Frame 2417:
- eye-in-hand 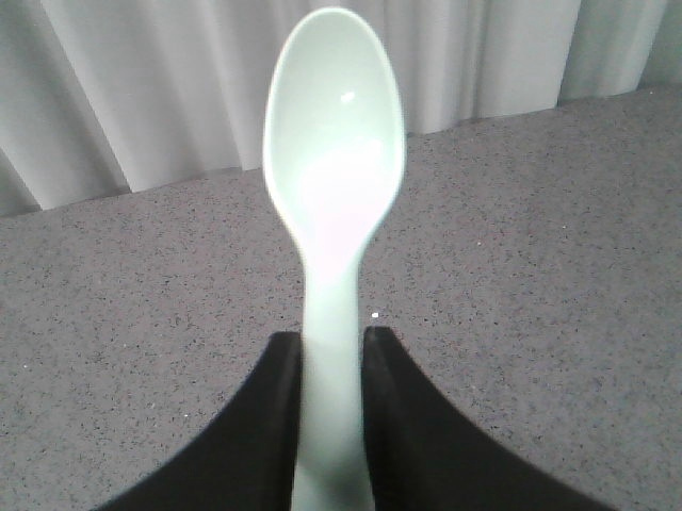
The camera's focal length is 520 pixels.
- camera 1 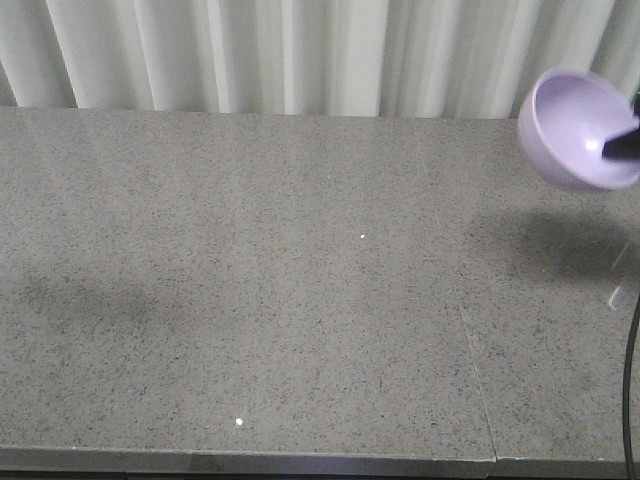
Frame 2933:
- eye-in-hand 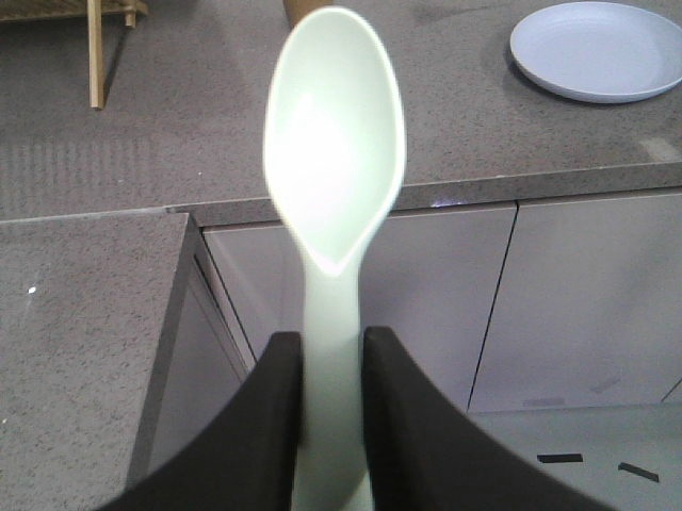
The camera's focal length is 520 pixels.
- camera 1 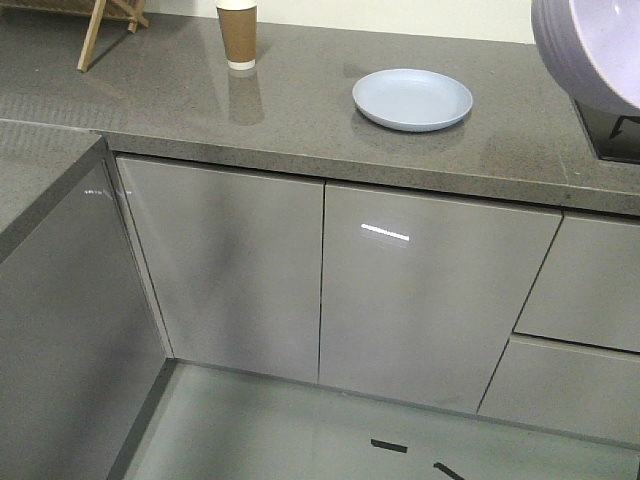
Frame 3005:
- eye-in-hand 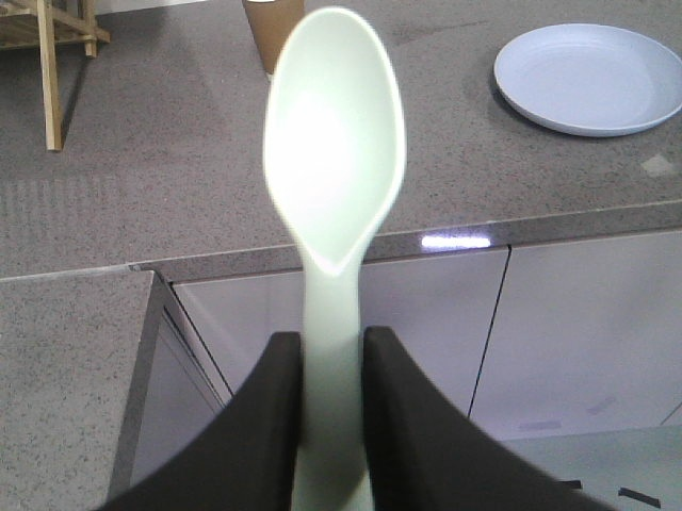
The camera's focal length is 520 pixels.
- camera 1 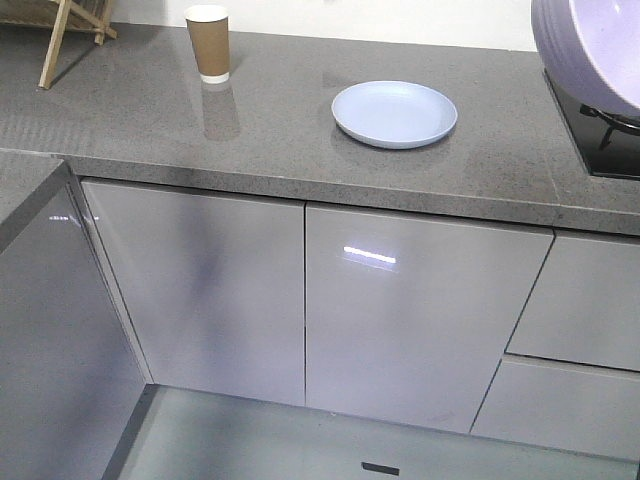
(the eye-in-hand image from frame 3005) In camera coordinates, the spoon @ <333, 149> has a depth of 15 cm.
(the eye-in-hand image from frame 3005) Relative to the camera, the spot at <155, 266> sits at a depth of 56 cm.
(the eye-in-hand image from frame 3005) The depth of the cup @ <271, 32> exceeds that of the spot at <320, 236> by 55 cm.
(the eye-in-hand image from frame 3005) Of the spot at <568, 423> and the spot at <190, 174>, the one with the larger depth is the spot at <568, 423>.
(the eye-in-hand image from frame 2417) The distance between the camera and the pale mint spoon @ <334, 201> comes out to 14 cm.
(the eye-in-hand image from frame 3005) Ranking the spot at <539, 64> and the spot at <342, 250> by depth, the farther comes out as the spot at <539, 64>.
